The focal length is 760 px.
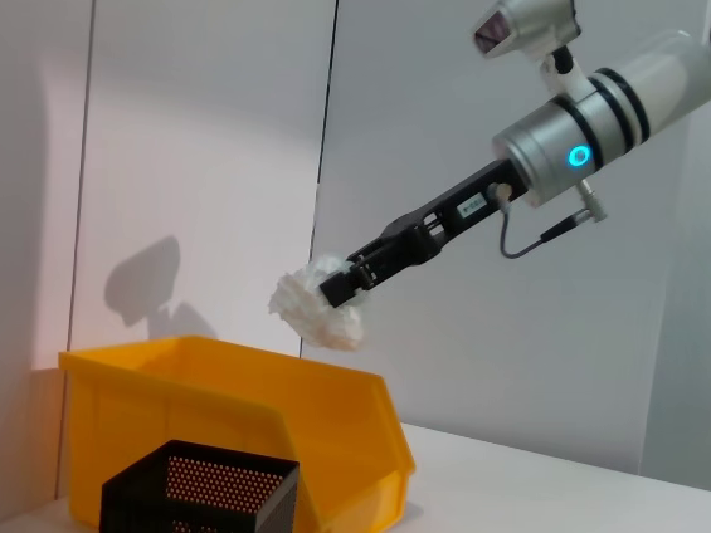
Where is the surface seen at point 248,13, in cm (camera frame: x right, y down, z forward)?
(-10.3, -24.3, 74.2)

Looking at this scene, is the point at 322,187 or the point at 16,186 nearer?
the point at 16,186

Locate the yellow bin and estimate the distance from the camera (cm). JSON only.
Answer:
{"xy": [256, 405], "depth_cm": 44.4}

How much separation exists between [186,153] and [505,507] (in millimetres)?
412

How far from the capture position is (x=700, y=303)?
100.23 inches

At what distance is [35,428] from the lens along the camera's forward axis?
1.783ft

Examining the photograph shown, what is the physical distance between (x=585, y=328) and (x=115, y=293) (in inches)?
19.69

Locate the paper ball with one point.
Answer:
(311, 306)

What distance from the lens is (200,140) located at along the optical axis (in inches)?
27.17

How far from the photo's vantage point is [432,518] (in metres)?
0.615

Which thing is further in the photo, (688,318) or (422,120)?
(688,318)

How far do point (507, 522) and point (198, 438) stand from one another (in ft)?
0.948

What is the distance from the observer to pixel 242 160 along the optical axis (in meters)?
0.762

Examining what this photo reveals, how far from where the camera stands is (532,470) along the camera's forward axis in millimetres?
767

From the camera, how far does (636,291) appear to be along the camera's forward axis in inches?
32.51

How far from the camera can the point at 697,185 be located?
99.95 inches

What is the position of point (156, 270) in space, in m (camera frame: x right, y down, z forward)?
(-0.170, 0.004, 0.652)

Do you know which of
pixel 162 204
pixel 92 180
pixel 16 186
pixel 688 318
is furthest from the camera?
pixel 688 318

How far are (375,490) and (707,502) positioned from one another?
40.4 cm
